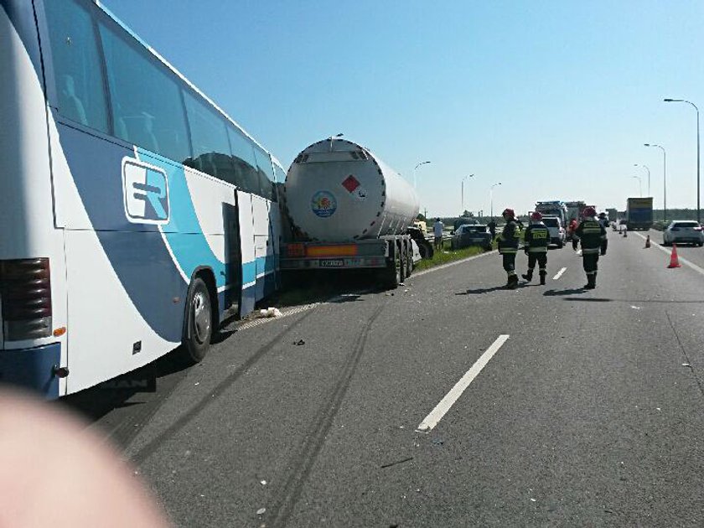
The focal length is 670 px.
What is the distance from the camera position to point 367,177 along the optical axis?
1470 centimetres

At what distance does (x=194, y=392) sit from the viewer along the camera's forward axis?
6289 mm

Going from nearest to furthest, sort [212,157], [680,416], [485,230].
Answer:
[680,416] → [212,157] → [485,230]

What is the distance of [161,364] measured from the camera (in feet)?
24.8

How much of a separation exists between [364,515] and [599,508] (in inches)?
51.2

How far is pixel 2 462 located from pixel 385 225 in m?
12.3

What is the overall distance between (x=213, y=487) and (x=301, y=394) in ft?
6.99

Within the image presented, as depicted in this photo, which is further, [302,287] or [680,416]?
[302,287]

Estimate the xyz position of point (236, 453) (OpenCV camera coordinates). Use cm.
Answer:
(-79, 130, 459)

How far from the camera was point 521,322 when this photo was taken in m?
10.3

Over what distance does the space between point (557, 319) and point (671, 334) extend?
1.81 metres

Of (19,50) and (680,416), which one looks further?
(680,416)

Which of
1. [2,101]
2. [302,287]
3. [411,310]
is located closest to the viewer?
[2,101]

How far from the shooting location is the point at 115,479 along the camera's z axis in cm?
414

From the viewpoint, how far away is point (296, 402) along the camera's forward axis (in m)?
5.85

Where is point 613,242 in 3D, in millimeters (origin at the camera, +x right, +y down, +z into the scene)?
(17710, -1450, 45594)

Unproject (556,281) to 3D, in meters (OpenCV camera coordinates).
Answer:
(5.26, 0.44, 17.27)

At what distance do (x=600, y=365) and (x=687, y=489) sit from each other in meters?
3.32

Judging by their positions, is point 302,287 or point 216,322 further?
point 302,287

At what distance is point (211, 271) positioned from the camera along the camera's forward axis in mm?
8039

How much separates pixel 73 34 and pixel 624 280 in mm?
15619

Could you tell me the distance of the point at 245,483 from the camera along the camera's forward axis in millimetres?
4086

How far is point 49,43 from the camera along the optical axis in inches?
175
